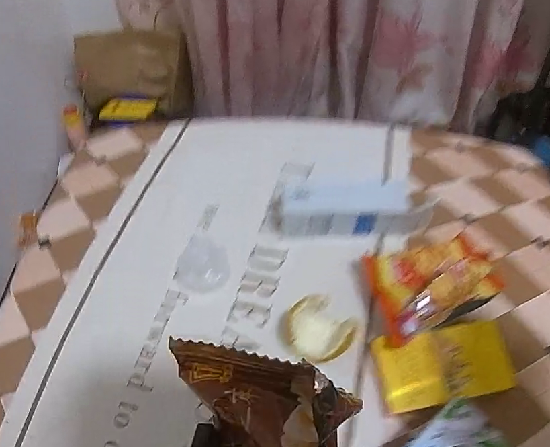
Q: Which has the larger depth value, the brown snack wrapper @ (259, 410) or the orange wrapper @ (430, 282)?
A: The orange wrapper is the more distant one.
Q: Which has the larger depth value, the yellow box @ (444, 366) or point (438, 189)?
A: Point (438, 189) is the more distant one.
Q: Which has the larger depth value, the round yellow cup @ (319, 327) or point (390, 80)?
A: Point (390, 80) is the more distant one.
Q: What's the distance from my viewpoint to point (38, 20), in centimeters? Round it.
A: Around 82 centimeters.
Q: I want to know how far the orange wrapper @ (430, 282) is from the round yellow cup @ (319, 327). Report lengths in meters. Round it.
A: Around 0.09 meters.
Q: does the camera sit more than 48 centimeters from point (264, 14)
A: yep
